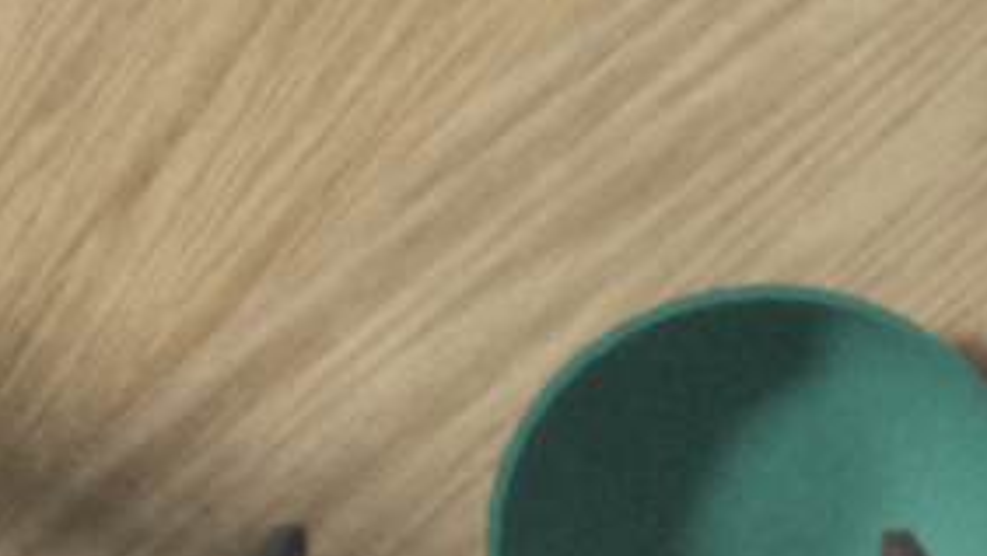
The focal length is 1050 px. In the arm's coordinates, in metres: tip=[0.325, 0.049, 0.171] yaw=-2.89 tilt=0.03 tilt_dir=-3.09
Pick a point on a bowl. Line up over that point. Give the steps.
Bowl: at (750, 529)
Spot straight below the gripper: (597, 338)
Gap right in the picture ≈ 0.035 m
Gap up in the picture ≈ -0.056 m
Picture right, in the arm's axes = (cos(yaw), sin(yaw)) = (cos(-2.89), sin(-2.89)) = (-0.969, -0.249)
Picture up, in the arm's axes = (-sin(yaw), cos(yaw)) = (0.249, -0.969)
Move = gap right · picture right + gap up · picture up = 0.035 · (-0.969, -0.249) + (-0.056) · (0.249, -0.969) = (-0.048, 0.046) m
Goal = tip + move = (0.325, 0.049) + (-0.048, 0.046) = (0.277, 0.095) m
Distance to move = √((-0.048)² + 0.046²) = 0.066 m
Lined up already (within 0.02 m)? 0.066 ≥ 0.02, so no
